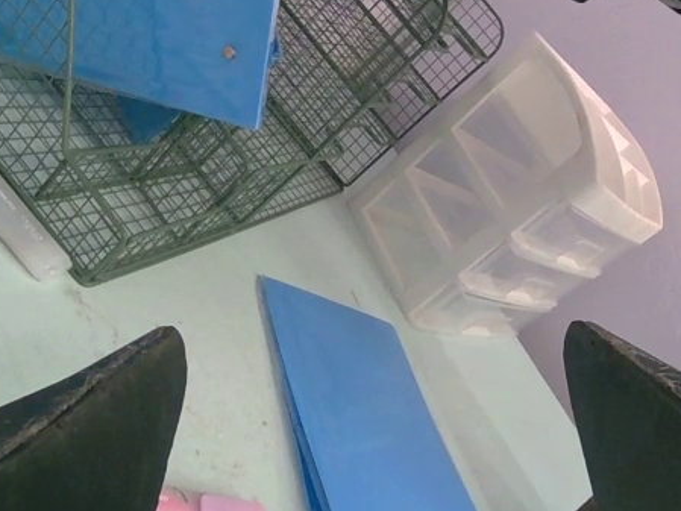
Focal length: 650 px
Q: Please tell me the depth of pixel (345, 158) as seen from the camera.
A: about 745 mm
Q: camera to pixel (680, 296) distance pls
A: about 781 mm
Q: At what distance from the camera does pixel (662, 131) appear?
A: about 803 mm
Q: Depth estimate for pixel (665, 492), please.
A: about 94 mm
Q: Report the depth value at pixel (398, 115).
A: about 717 mm
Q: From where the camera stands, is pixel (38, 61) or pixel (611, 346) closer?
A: pixel (611, 346)
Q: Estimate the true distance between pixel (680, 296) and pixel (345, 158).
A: about 447 mm
